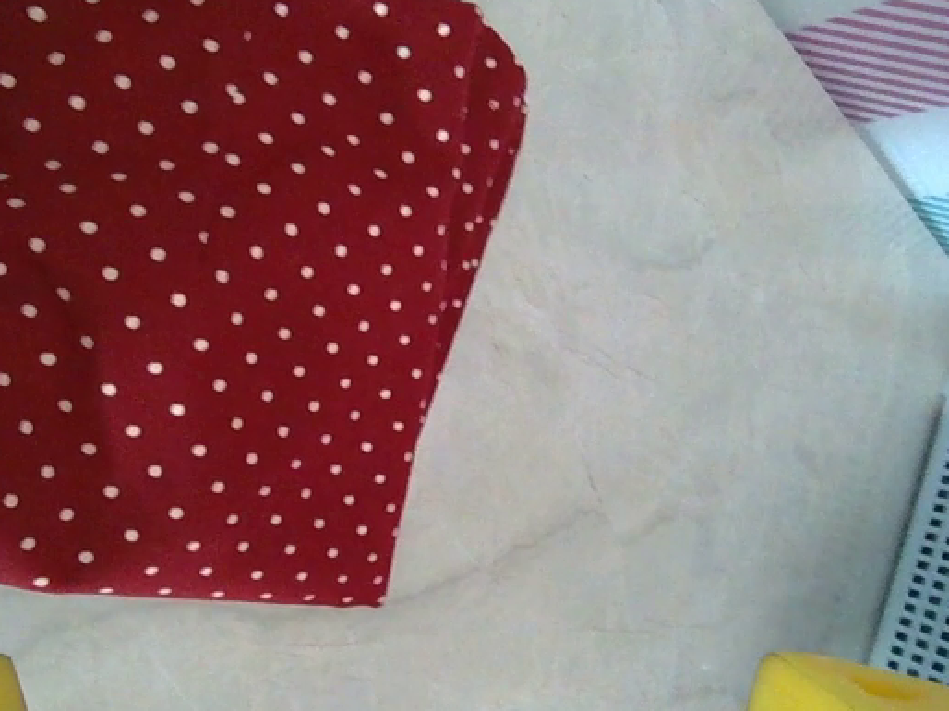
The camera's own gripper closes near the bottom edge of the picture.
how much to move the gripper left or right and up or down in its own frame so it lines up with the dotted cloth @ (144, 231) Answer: left: 5.7 centimeters and up: 3.6 centimeters
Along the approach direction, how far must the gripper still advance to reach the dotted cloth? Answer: around 10.8 centimeters
